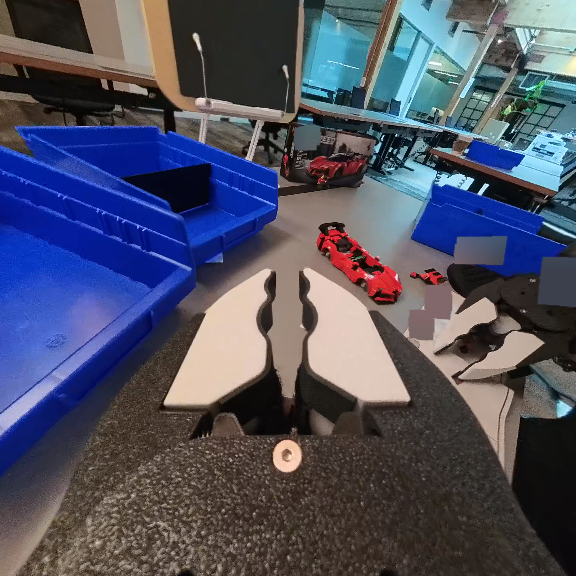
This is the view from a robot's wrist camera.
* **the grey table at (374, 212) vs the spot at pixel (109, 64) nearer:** The grey table at (374, 212).
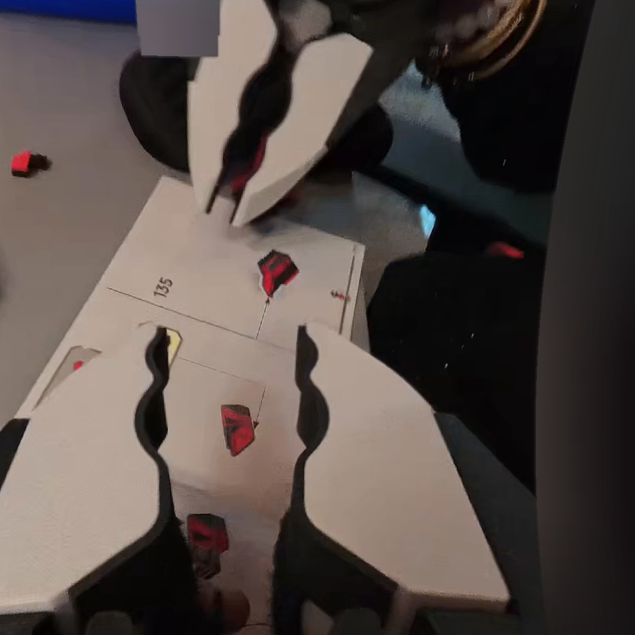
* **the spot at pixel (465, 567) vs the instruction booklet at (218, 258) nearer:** The spot at pixel (465, 567).
